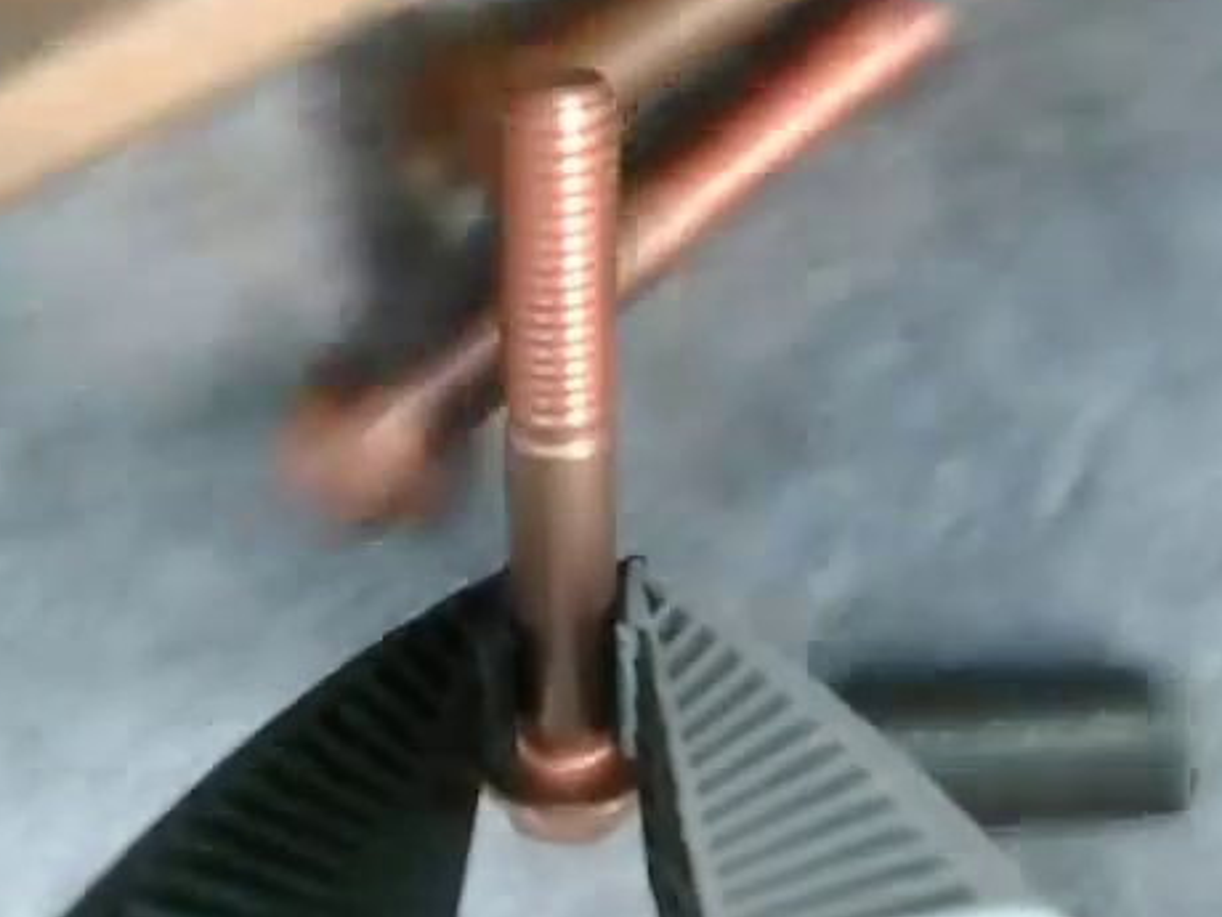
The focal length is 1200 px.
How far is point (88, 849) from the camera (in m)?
0.160
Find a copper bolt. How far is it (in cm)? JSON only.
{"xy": [561, 320], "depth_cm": 10.4}
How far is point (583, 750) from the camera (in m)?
0.121
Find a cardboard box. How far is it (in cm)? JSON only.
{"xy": [147, 59], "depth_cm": 6.8}
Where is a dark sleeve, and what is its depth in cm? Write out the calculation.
Pixel: (1021, 740)
Endpoints: (1015, 661), (1022, 823)
Span in the image = sqrt((1022 - 1015)^2 + (823 - 661)^2) = 162 px
Real span ≈ 1.9 cm
Depth = focal length * real span / span in the image = 1200 * 1.9 / 162 = 14.1 cm
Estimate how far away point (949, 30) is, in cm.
11.6
